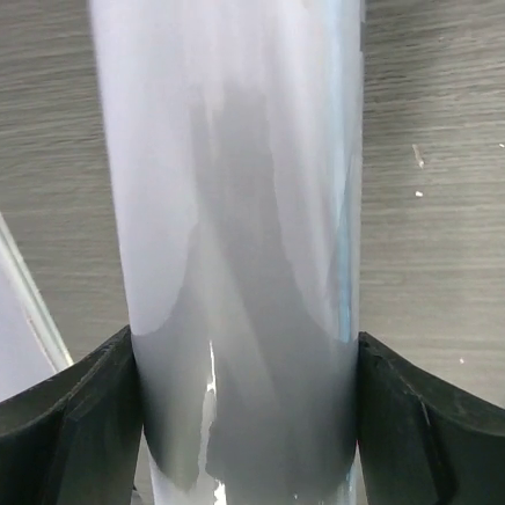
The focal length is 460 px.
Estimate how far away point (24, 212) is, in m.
0.272
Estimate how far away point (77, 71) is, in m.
0.214
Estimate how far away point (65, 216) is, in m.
0.265
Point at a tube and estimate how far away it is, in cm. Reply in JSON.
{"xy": [231, 99], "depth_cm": 8.7}
